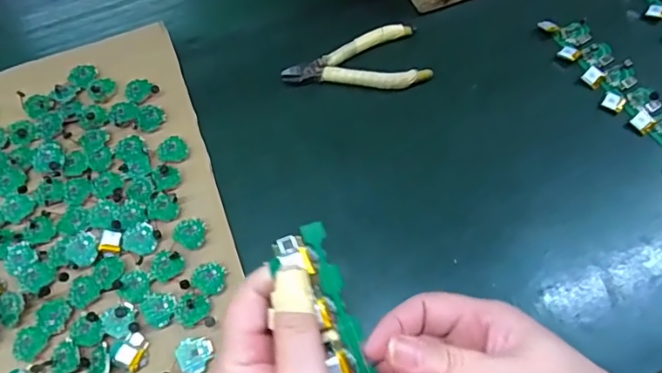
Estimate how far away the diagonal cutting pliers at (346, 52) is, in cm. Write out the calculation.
Opposite edges: (283, 82), (413, 28)
Physical size across the view ≈ 12.3 cm
Size in the image = √((413 - 283)² + (82 - 28)²) = 141 px
Focal length ≈ 510 px
Distance = focal length · physical size / size in the image = 510 · 12.3 / 141 = 44.5 cm
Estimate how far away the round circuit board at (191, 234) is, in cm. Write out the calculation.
Opposite edges: (172, 234), (206, 233)
Physical size across the view ≈ 2.6 cm
Size in the image = √((206 - 172)² + (234 - 233)²) = 34 px
Distance = focal length · physical size / size in the image = 510 · 2.6 / 34 = 39.0 cm
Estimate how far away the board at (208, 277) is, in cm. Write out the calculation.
Opposite edges: (190, 279), (225, 279)
Physical size across the view ≈ 2.6 cm
Size in the image = 225 - 190 = 35 px
Distance = focal length · physical size / size in the image = 510 · 2.6 / 35 = 37.9 cm
